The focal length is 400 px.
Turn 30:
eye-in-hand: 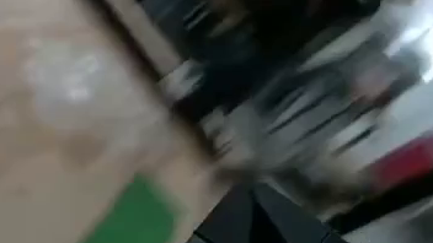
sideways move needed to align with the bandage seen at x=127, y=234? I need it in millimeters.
left by 114
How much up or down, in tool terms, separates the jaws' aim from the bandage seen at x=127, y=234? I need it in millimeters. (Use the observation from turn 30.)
down by 213
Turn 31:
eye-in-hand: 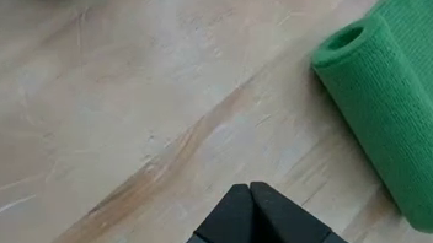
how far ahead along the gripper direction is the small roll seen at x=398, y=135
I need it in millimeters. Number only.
70
